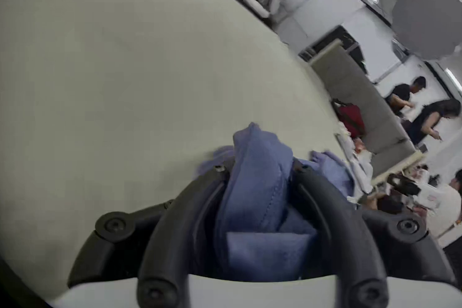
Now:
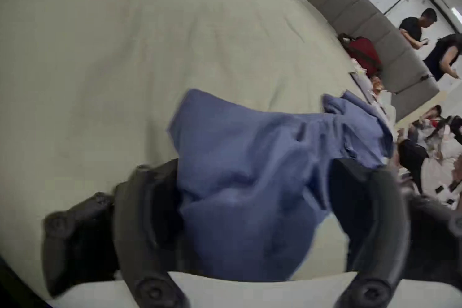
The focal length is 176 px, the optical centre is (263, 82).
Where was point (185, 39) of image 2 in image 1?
[246, 111]
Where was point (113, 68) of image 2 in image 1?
[222, 125]
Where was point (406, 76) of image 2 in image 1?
[385, 139]
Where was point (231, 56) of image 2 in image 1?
[265, 122]
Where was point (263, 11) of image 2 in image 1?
[279, 86]
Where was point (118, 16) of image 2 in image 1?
[215, 92]
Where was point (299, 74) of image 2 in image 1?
[298, 135]
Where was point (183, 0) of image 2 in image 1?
[240, 82]
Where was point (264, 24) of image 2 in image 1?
[280, 98]
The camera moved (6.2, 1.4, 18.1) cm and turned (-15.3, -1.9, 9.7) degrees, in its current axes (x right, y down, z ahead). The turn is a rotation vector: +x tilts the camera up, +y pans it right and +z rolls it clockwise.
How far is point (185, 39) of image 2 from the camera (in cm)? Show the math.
In image 1: (246, 111)
Lens distortion: too large to triangulate
Depth by eye ≈ 17.0 cm
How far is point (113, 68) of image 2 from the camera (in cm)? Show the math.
In image 1: (222, 125)
Lens distortion: too large to triangulate
Depth by eye ≈ 10.0 cm
